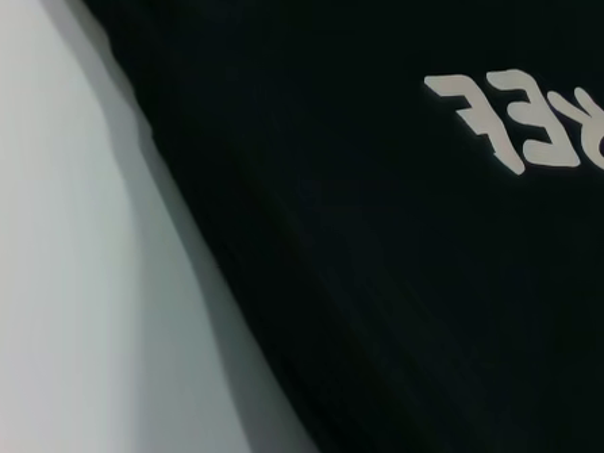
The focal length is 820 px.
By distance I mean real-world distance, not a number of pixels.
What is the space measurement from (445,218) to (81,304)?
0.145m

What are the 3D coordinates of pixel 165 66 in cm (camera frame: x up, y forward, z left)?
(5.3, 27.8, 4.6)

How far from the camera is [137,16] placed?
0.284 m

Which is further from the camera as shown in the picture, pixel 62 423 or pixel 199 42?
pixel 199 42

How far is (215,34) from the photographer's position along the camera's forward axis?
0.983ft

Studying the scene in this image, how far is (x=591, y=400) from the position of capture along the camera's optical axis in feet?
0.960

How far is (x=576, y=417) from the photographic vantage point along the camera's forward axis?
0.935 ft

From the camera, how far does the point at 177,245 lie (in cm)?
24.9

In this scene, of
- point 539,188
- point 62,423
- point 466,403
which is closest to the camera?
point 62,423

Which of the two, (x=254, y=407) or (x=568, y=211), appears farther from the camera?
(x=568, y=211)

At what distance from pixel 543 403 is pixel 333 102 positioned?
13.4 cm

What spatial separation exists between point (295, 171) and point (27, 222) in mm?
92

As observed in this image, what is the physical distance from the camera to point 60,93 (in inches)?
10.11

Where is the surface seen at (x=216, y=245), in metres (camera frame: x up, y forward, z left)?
(-0.006, 0.257, 0.027)

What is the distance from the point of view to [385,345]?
0.247 meters

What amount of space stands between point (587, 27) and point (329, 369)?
0.302 m

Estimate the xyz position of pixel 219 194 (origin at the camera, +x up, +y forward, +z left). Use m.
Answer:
(0.010, 0.260, 0.026)

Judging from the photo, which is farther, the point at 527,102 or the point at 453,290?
the point at 527,102

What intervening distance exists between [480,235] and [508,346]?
0.155ft

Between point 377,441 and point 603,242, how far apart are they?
170mm

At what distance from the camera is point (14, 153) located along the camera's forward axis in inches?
9.33

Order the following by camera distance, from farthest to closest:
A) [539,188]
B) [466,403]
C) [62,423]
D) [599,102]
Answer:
[599,102] > [539,188] > [466,403] > [62,423]

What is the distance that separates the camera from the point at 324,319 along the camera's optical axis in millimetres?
243
